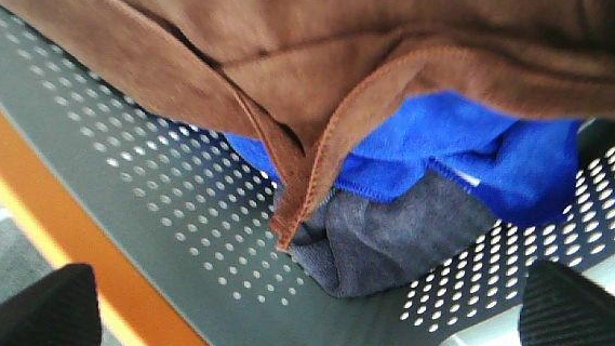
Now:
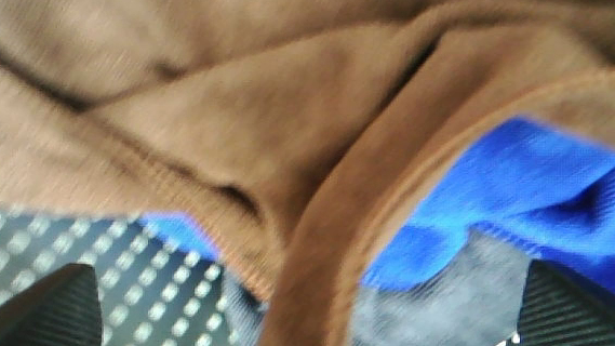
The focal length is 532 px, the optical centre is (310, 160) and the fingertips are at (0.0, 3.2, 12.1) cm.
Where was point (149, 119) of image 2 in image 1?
[248, 77]
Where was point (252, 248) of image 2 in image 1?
[293, 169]
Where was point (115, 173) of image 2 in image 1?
[225, 104]
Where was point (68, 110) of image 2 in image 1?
[207, 66]
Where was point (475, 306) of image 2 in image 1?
[429, 221]
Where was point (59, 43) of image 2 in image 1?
[210, 31]
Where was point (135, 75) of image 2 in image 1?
[245, 51]
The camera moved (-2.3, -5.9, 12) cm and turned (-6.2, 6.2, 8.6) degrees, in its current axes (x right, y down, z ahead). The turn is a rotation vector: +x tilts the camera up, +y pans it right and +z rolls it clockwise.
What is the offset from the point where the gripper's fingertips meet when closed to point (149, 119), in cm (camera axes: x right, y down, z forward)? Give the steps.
In image 1: (248, 77)
Lens distortion: small
Without the rotation = (248, 77) rotated by (6.2, -6.2, -8.6) degrees = (170, 30)
Shift in y = 30 − 119 = -89 px
Pixels from centre = 30 − 160 = -130 px
Depth = (focal length × move down − pixels from centre × move ahead) / shift = (532 × (-5.9) − (-130) × 12) / (-89) = (-3138.8 − (-1560)) / (-89) = -1578.8 / (-89) = 17.7 cm
Right of the camera = (x − centre x) × depth / focal length = (149 − 310) × 17.7 / 532 = -5.4 cm
Down from the camera = (y − centre y) × depth / focal length = (119 − 160) × 17.7 / 532 = -1.4 cm
Offset = (right, down, depth) − fingertips = (-5.4, -1.4, 17.7) − (0.0, 3.2, 12.1) = (-5.4, -4.6, 5.6) cm
Between the fingers? no
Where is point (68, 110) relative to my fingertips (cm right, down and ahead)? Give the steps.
In image 1: (207, 66)
Lens distortion: small
Without the rotation = (207, 66) rotated by (6.2, -6.2, -8.6) degrees = (124, 24)
Shift in y = 24 − 110 = -86 px
Pixels from centre = 24 − 160 = -136 px
Depth = (focal length × move down − pixels from centre × move ahead) / shift = (532 × (-5.9) − (-136) × 12) / (-86) = (-3138.8 − (-1632)) / (-86) = -1506.8 / (-86) = 17.5 cm
Right of the camera = (x − centre x) × depth / focal length = (68 − 310) × 17.5 / 532 = -8.0 cm
Down from the camera = (y − centre y) × depth / focal length = (110 − 160) × 17.5 / 532 = -1.6 cm
Offset = (right, down, depth) − fingertips = (-8.0, -1.6, 17.5) − (0.0, 3.2, 12.1) = (-8.0, -4.8, 5.4) cm
Between the fingers? no
